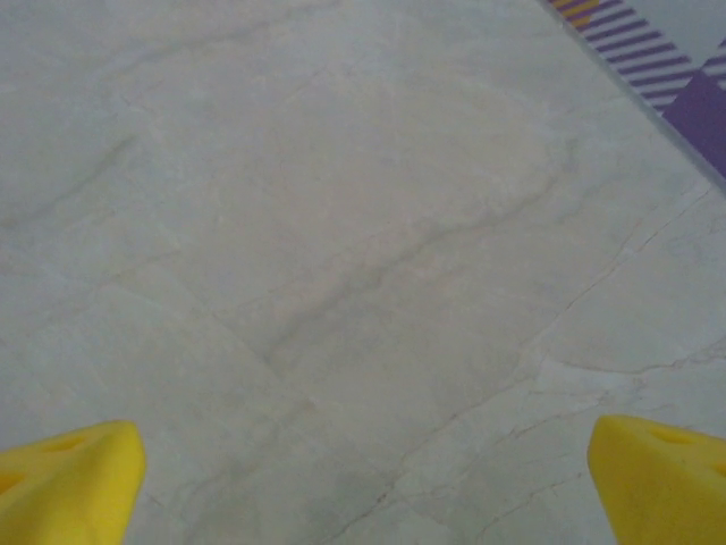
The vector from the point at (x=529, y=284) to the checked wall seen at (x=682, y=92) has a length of 20.0 cm.
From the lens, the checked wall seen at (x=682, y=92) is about 27.2 cm away.
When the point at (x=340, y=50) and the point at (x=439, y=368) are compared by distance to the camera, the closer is the point at (x=439, y=368).
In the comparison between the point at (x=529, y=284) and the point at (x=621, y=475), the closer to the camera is the point at (x=621, y=475).
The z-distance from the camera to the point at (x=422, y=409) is 15.3 cm.
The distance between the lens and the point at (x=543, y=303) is 17.2 cm.
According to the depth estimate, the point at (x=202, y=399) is 15.3 cm from the camera.
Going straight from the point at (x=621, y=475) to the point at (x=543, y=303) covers 9.4 cm.
